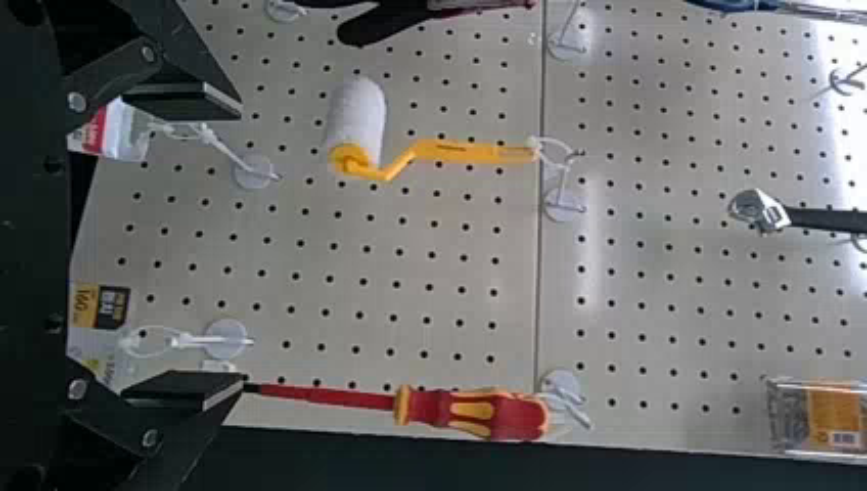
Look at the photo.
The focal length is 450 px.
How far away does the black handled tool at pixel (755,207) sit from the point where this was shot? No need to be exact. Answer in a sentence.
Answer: The range from the camera to the black handled tool at pixel (755,207) is 15 inches.
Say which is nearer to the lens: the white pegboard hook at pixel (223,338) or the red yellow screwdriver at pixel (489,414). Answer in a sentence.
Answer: Between the red yellow screwdriver at pixel (489,414) and the white pegboard hook at pixel (223,338), the nearer to the camera turns out to be the red yellow screwdriver.
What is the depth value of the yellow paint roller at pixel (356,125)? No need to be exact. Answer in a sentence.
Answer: Measured from the camera, the yellow paint roller at pixel (356,125) is 12 inches away.
